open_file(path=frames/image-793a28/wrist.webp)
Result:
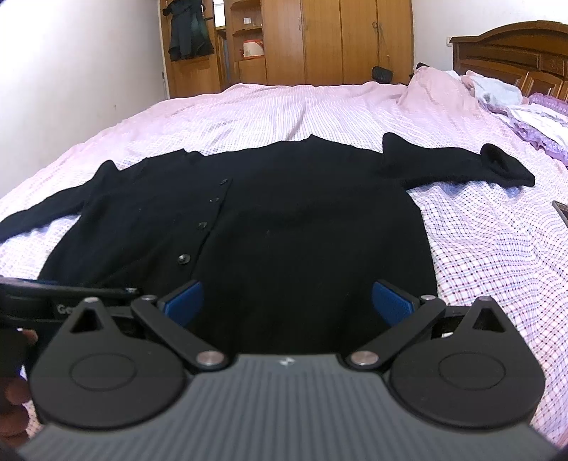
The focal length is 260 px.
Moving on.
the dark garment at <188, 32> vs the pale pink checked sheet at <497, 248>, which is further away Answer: the dark garment
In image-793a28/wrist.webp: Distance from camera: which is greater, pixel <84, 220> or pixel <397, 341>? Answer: pixel <84, 220>
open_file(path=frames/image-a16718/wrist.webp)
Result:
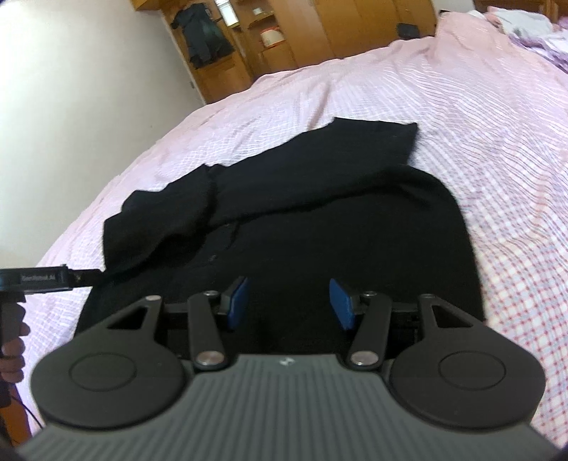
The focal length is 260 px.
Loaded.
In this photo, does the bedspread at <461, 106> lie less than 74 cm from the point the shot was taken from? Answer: yes
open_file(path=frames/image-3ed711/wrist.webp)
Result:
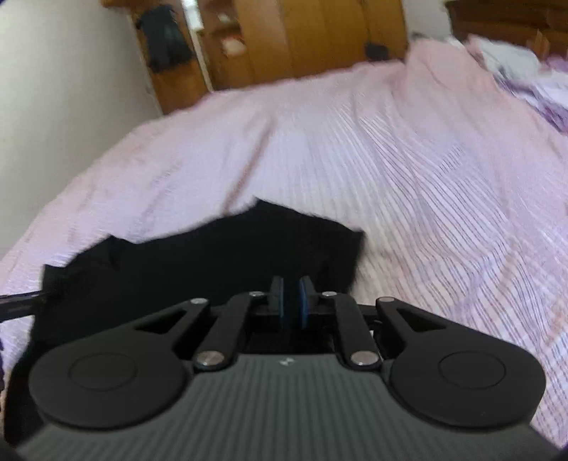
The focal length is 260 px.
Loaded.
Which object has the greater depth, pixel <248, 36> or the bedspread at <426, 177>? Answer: pixel <248, 36>
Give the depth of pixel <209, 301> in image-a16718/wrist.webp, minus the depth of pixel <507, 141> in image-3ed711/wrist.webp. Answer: -22.3 cm
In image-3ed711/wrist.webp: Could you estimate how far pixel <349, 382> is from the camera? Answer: about 4.9 cm
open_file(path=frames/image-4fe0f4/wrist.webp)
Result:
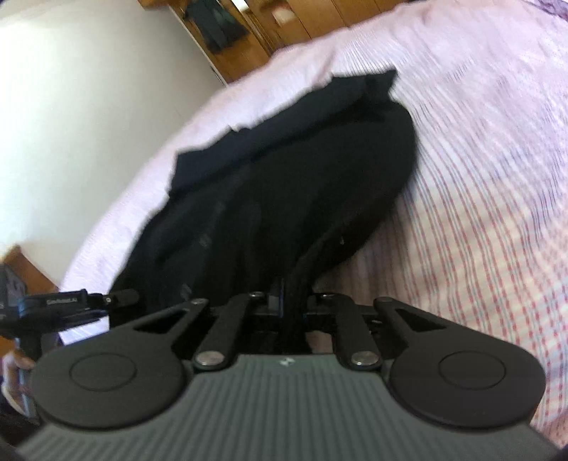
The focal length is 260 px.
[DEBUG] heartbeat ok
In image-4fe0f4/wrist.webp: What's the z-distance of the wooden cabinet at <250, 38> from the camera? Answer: about 289.3 cm
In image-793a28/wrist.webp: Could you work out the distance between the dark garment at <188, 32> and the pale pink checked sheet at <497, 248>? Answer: about 365.5 cm
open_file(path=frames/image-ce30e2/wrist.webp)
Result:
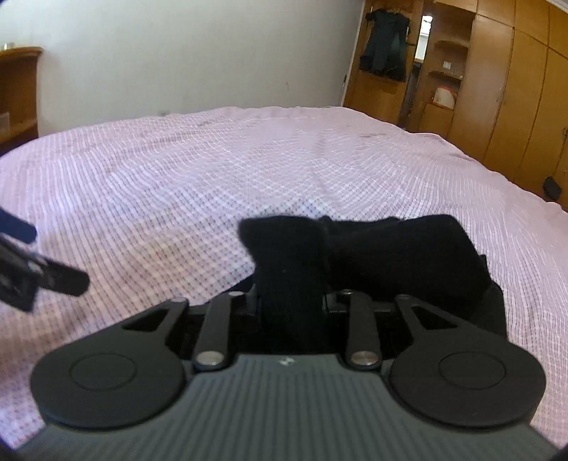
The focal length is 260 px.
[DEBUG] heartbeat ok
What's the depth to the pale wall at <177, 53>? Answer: about 155.5 cm
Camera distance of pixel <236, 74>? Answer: about 205.6 cm
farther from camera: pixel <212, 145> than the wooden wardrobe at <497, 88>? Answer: no
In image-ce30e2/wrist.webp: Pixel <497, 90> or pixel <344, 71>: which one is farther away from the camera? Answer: pixel <344, 71>
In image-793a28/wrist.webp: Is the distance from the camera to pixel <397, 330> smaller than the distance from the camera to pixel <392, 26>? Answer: yes
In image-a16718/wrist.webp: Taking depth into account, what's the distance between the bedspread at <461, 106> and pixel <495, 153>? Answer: about 14.8 cm
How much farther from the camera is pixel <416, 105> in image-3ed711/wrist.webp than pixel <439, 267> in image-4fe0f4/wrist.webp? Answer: 38.2 cm
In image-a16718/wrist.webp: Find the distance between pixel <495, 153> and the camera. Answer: about 20.8 cm
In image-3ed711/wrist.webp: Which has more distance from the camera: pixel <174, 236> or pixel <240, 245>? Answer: pixel <174, 236>
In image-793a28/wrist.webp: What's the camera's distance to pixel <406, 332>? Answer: about 6.8 cm
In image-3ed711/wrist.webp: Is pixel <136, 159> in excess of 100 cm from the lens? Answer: no
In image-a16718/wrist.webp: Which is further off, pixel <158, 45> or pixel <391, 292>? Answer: pixel <158, 45>
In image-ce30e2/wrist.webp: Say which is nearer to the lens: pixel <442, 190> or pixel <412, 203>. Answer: pixel <412, 203>
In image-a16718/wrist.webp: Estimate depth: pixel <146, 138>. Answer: about 253.6 cm
